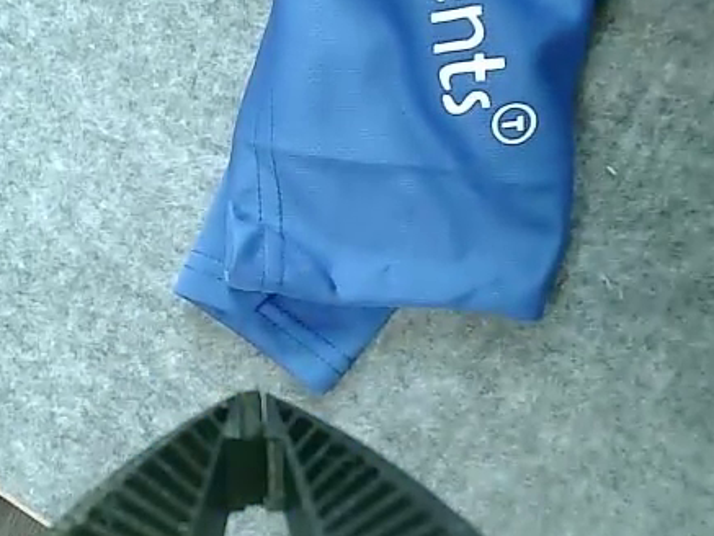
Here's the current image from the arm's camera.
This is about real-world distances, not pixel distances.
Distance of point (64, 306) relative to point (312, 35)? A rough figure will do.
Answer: The Euclidean distance from point (312, 35) to point (64, 306) measures 141 millimetres.
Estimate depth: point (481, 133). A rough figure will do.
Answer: From the viewpoint of this photo, point (481, 133) is 224 millimetres away.
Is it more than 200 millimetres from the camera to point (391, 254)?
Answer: yes
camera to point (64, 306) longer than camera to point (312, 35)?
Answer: yes
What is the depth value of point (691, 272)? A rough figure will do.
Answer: Along the camera's viewing axis, point (691, 272) is 248 millimetres out.
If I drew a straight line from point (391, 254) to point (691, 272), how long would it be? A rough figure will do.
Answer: A string stretched from point (391, 254) to point (691, 272) would measure 97 millimetres.
